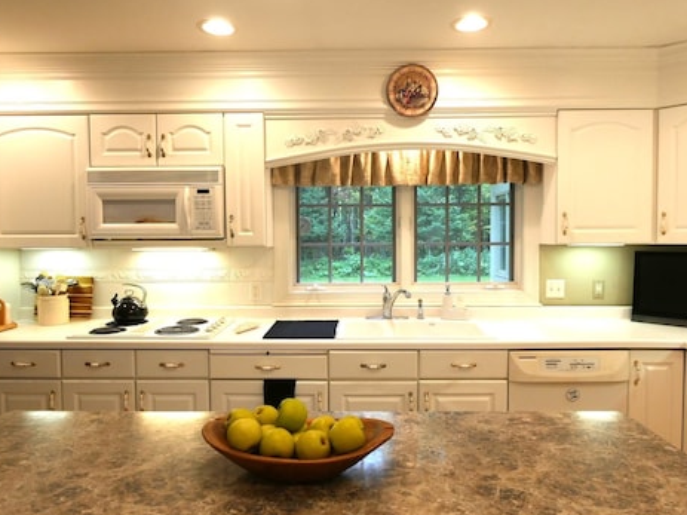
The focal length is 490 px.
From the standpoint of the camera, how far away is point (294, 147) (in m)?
2.71

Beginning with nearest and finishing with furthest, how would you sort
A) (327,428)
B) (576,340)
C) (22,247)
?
(327,428)
(576,340)
(22,247)

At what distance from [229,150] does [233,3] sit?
81 centimetres

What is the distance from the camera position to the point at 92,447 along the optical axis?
116 centimetres

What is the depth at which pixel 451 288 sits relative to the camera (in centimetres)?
300

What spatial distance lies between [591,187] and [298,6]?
1775 mm

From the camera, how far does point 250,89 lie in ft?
8.79

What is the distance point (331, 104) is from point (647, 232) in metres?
1.85

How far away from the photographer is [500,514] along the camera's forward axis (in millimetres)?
865

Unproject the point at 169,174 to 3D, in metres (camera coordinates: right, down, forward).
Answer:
(-0.94, -0.45, 2.69)

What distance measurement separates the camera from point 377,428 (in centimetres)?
105

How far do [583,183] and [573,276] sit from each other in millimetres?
600

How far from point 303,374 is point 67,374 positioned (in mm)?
1178

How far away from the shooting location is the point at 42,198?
9.04 ft

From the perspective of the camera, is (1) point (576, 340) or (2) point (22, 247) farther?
(2) point (22, 247)

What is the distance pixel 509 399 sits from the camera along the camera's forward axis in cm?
238

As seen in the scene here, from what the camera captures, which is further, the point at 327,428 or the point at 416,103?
the point at 416,103

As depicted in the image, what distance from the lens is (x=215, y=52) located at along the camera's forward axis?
264 cm

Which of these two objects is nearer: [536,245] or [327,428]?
[327,428]

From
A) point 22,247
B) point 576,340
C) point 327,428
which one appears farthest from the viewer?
point 22,247

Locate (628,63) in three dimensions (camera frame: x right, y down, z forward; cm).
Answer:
(153, -104, 256)

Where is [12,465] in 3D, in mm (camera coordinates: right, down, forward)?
(-711, 447, 1080)

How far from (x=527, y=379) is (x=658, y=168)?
4.43ft
